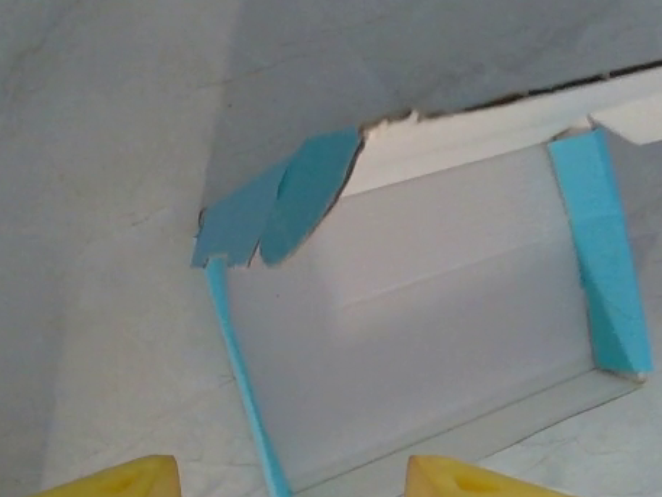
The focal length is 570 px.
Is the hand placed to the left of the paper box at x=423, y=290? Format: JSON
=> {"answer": true}
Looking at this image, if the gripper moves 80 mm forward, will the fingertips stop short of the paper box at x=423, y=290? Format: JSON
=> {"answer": true}
